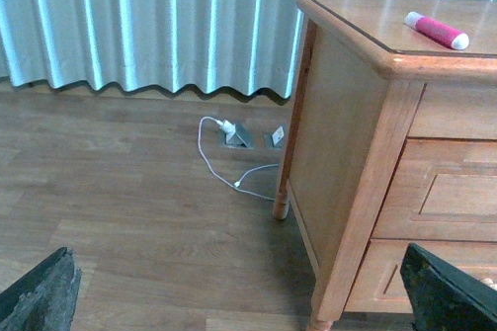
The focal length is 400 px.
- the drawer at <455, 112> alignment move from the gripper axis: right by 27 cm, down by 8 cm
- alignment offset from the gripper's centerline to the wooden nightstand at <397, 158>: right by 23 cm, down by 14 cm
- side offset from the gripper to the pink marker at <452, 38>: right by 25 cm
